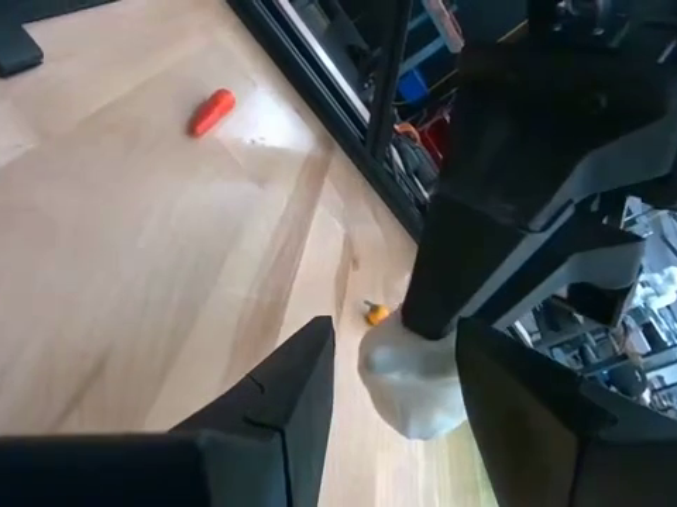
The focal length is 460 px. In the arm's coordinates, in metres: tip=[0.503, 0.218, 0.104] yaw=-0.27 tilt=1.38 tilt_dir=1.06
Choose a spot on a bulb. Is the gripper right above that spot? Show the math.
Bulb: pixel (418, 392)
Spot straight below the gripper: (366, 350)
Error right in the picture ≈ 0.014 m
Error up in the picture ≈ -0.005 m
Picture right, in the arm's axes = (cos(yaw), sin(yaw)) = (cos(-0.27), sin(-0.27)) = (0.964, -0.267)
Picture up, in the arm's axes = (-sin(yaw), cos(yaw)) = (0.267, 0.964)
Move = error right * picture right + error up * picture up = 0.014 * (0.964, -0.267) + (-0.005) * (0.267, 0.964) = (0.012, -0.009) m
Target = tip + move = (0.503, 0.218) + (0.012, -0.009) = (0.515, 0.209) m
Distance to move = sqrt(0.012^2 + (-0.009)^2) = 0.015 m
Lined up (within 0.02 m)? 0.015 < 0.02, so yes
